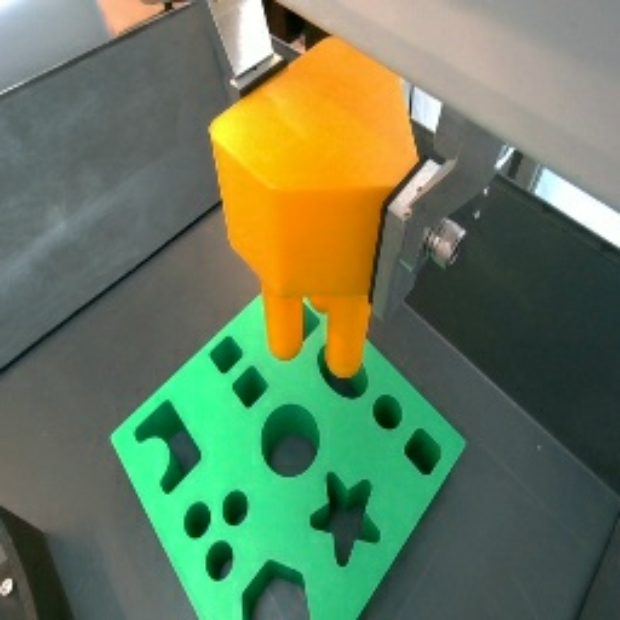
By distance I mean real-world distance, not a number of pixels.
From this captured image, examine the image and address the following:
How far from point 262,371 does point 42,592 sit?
21.9 cm

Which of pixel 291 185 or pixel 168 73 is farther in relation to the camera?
pixel 168 73

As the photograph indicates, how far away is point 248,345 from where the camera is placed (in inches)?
15.10

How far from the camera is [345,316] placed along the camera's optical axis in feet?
0.537

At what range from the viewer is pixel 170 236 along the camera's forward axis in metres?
0.525

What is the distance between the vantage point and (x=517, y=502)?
1.145 ft

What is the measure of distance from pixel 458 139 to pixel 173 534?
0.302m

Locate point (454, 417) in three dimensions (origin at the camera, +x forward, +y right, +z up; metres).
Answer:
(0.391, 0.157, -0.084)

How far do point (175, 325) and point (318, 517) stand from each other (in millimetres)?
249

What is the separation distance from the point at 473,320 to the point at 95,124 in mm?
493

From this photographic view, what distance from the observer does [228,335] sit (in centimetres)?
39.0

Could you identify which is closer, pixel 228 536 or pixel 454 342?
pixel 228 536

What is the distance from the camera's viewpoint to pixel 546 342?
0.351 metres

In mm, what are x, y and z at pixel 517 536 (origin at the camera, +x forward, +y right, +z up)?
(335, 192, -153)

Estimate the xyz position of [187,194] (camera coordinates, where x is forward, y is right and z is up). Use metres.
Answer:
(0.537, -0.164, 0.123)

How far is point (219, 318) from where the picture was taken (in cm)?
46.2

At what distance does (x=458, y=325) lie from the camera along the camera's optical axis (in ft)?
1.367

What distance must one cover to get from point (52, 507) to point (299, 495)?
24.7 centimetres

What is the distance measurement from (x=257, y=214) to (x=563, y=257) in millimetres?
305

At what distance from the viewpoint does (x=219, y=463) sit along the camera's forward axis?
1.072 feet

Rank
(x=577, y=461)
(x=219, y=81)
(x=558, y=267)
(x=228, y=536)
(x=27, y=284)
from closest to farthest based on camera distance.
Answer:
(x=228, y=536), (x=558, y=267), (x=577, y=461), (x=27, y=284), (x=219, y=81)

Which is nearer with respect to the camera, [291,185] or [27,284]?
[291,185]

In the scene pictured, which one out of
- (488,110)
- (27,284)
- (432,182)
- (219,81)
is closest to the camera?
(488,110)
